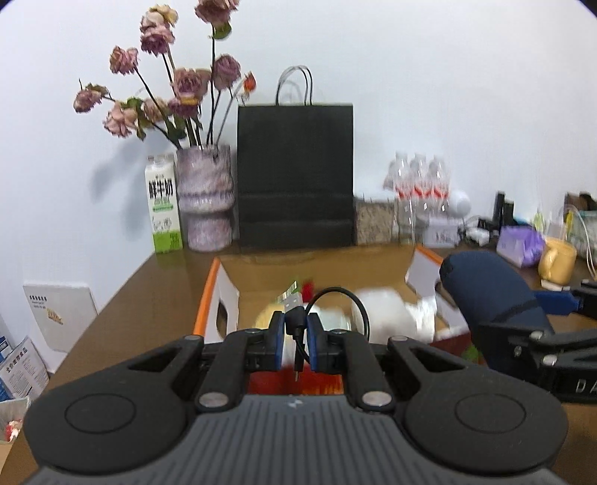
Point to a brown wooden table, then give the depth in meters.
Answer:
(157, 276), 0.504 meters

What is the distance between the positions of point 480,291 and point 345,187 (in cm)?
46.4

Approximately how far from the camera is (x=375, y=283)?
45.2 cm

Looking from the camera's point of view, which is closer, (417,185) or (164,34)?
(164,34)

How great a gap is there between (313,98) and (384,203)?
31.5 cm

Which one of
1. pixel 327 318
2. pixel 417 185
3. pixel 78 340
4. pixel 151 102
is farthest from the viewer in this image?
pixel 417 185

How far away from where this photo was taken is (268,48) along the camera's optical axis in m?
0.565

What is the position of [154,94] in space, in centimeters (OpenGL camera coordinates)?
(-37.0, 40.7, -57.7)

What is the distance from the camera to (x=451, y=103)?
2.084ft

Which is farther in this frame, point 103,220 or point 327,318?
point 103,220

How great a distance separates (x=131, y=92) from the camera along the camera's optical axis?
0.567 meters

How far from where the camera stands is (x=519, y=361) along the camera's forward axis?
11.4 cm

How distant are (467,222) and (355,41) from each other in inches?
24.57

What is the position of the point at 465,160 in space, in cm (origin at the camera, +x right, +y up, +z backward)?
(51.3, 26.9, -69.9)

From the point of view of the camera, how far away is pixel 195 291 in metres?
0.450

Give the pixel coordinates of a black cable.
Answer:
(299, 325)

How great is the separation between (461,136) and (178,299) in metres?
0.839

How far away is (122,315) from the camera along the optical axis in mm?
371

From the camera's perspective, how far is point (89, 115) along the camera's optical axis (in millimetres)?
570
